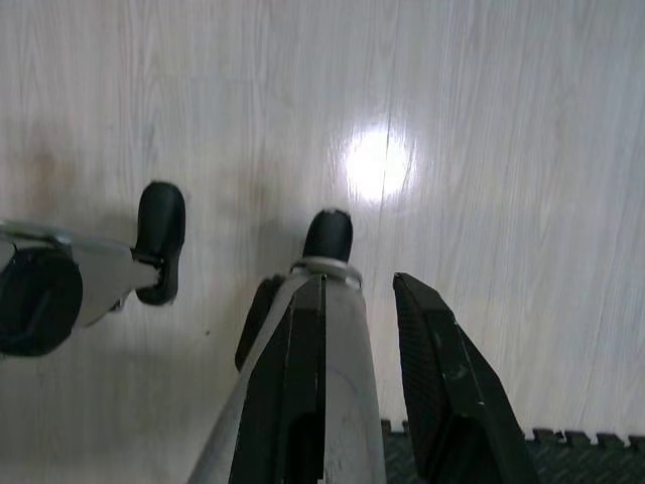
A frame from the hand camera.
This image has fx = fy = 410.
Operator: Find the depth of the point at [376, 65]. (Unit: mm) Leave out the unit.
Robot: 599
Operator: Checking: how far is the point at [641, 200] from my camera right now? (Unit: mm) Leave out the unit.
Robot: 617
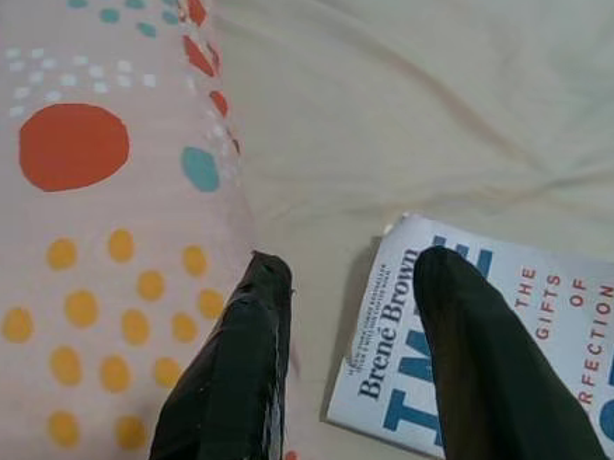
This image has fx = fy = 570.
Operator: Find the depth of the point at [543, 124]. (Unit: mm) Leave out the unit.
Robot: 494
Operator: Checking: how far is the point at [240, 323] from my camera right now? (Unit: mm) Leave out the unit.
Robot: 81
